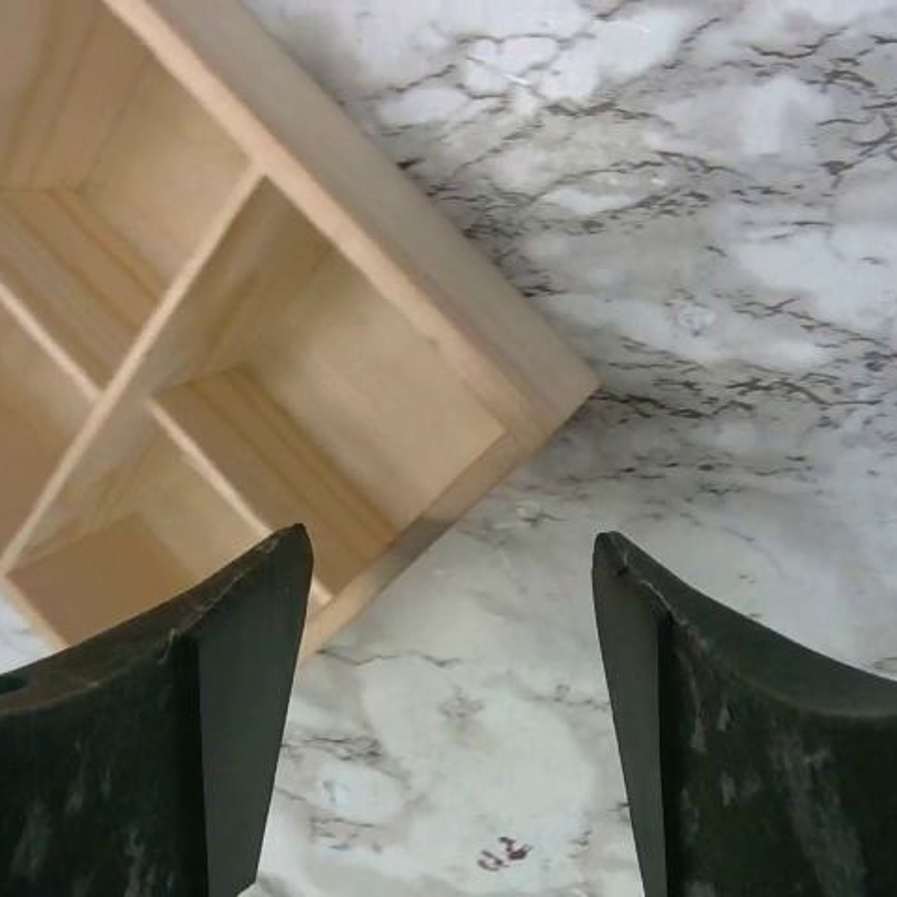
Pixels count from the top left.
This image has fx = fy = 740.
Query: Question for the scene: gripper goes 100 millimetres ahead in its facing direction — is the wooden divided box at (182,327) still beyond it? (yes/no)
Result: no
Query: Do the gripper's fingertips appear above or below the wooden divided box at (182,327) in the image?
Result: below
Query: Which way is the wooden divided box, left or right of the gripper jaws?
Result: left
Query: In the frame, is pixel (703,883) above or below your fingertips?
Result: below
